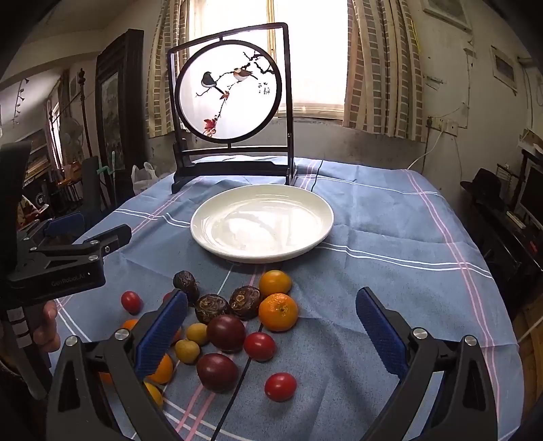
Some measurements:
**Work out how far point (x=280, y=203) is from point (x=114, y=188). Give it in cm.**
Around 176.7 centimetres, point to point.

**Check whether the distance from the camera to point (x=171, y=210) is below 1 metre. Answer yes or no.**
Yes

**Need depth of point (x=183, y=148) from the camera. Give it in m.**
The camera is 0.574 metres from point (x=183, y=148).

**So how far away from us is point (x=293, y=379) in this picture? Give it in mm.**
152 millimetres from the camera.

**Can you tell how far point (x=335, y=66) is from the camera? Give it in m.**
I'd estimate 0.862 metres.

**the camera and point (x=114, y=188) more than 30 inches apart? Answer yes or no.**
Yes

